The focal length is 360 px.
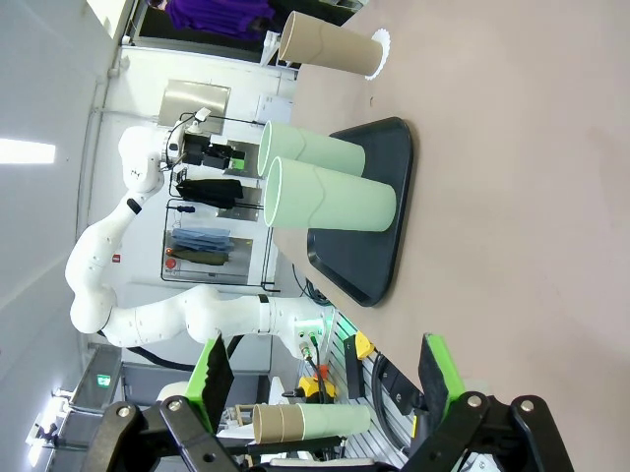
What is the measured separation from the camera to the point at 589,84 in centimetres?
19.4

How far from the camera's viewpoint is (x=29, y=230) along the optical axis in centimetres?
239.9

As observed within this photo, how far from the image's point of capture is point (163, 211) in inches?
159.03

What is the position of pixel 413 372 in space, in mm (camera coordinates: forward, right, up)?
(382, 110, -144)

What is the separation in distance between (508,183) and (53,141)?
145.85 inches

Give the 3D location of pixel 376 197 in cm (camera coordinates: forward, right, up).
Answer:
(44.3, 7.4, 6.2)

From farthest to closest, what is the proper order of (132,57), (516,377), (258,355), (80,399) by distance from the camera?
(258,355) > (132,57) > (80,399) > (516,377)

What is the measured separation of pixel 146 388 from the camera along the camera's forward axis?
4.285m

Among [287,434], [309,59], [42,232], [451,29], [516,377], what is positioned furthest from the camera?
[42,232]

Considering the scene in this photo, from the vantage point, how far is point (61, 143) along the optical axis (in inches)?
110.97

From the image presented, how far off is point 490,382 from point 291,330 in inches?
28.98

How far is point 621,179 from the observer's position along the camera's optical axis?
0.175 metres

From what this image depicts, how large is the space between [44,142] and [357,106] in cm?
322.6

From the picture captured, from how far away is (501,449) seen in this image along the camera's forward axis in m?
0.087

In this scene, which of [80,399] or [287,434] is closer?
[287,434]

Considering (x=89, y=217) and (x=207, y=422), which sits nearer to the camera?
(x=207, y=422)

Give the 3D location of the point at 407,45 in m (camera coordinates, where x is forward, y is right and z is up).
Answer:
(0.451, 0.129, 0.292)

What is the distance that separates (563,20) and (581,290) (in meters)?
0.225

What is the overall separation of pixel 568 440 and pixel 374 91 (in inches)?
21.17

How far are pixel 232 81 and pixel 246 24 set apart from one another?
6.627 ft

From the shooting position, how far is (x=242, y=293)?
4.336 m

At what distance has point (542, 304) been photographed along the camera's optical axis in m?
0.236

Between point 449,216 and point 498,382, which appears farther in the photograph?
point 449,216
